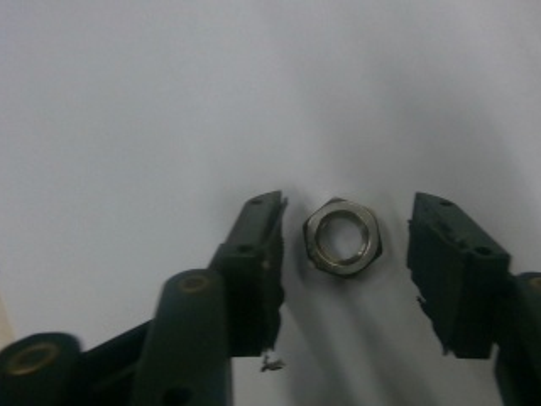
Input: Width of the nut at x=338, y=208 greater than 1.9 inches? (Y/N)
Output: N
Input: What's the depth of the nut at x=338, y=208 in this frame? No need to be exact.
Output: Depth: 11 centimetres.
